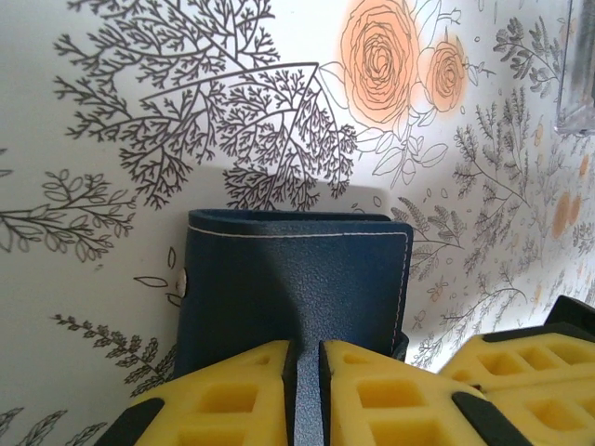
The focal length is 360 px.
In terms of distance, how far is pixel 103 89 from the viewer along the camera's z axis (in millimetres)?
69

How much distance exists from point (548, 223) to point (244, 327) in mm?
278

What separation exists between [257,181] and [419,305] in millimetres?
109

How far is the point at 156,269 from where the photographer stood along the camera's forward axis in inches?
3.25

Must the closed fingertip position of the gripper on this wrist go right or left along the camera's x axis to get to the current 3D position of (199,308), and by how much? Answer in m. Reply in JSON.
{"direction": "left", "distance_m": 0.024}

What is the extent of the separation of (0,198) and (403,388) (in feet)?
0.27

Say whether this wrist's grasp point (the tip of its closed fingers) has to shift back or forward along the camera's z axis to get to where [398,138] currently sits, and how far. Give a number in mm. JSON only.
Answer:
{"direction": "forward", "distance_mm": 38}

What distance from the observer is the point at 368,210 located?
12.8cm

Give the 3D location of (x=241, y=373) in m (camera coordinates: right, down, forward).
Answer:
(-0.012, 0.030, 0.072)

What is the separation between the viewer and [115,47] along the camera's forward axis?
0.07 metres

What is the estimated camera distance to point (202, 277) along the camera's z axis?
0.258ft

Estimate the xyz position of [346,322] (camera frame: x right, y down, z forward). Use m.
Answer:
(0.013, 0.029, 0.106)

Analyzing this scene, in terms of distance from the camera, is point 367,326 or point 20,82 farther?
point 367,326

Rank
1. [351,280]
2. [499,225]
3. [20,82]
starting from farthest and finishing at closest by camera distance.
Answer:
[499,225] → [351,280] → [20,82]

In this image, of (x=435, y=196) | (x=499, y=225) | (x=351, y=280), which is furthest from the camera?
(x=499, y=225)

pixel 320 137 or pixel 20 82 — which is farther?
pixel 320 137

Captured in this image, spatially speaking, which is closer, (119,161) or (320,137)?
(119,161)

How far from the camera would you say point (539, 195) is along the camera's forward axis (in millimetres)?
248

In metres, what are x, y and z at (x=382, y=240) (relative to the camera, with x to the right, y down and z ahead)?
(0.024, 0.005, 0.108)

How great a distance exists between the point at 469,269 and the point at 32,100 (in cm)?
19.7

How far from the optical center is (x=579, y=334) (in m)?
0.12

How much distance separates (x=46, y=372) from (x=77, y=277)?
0.02 m

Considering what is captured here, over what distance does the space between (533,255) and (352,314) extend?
0.735 feet

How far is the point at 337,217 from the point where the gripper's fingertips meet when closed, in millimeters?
41

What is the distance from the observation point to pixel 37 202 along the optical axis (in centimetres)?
6.5

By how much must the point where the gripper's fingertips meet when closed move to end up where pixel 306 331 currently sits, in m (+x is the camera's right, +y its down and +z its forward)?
(0.000, -0.005, 0.004)

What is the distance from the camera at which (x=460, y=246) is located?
183 millimetres
